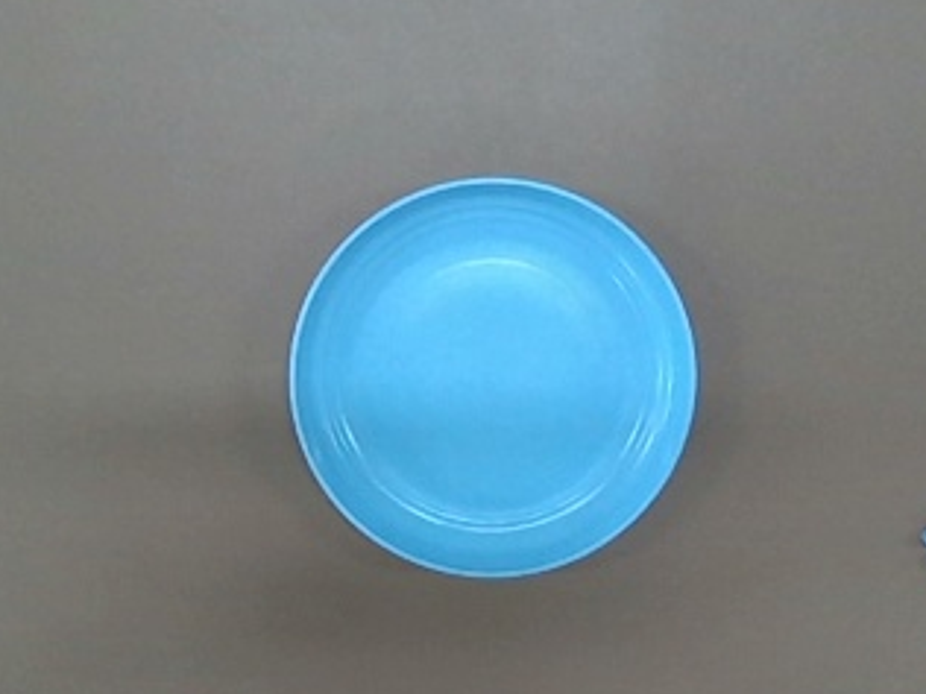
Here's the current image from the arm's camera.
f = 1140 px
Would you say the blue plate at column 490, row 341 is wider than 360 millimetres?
no
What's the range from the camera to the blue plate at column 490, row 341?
~0.567 metres
